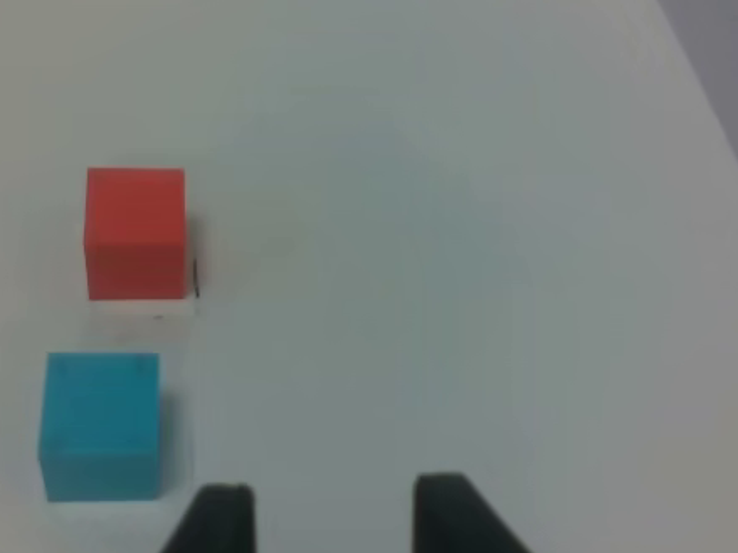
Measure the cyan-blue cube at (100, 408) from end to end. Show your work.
Physical size ~ 5.3 cm
Edge pixels: (100, 353), (100, 500)
Apparent size = 500 - 353 = 147 px
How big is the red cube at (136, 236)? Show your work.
Physical size ~ 5.4 cm
Edge pixels: (136, 168), (136, 298)
Apparent size = 298 - 168 = 130 px
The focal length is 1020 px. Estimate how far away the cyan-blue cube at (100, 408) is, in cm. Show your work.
Distance from the camera = focal length * physical size / apparent size = 1020 * 5.3 / 147 = 36.8 cm
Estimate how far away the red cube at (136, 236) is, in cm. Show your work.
Distance from the camera = focal length * physical size / apparent size = 1020 * 5.4 / 130 = 42.4 cm
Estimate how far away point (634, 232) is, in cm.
49.2
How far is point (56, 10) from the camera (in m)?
0.552
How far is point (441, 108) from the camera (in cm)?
53.4
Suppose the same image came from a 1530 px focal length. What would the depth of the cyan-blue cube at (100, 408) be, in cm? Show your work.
Distance from the camera = focal length * physical size / apparent size = 1530 * 5.3 / 147 = 55.2 cm
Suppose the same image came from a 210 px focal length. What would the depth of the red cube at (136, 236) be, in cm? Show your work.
Distance from the camera = focal length * physical size / apparent size = 210 * 5.4 / 130 = 8.7 cm
